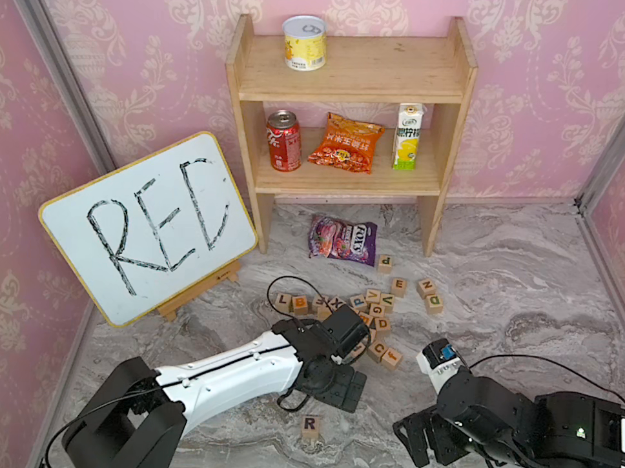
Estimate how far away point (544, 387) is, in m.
0.927
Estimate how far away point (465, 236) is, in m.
1.163
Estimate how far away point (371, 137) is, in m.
1.012
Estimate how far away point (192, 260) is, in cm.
99.6
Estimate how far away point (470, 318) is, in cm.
101.5
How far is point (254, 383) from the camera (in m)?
0.548
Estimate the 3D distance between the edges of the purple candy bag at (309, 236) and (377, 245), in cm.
16.4
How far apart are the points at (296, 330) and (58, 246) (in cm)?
49.3
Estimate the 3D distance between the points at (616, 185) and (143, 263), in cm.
108.9
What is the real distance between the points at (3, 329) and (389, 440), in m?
0.694
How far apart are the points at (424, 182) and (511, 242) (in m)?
0.329
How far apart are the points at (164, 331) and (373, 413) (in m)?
0.458
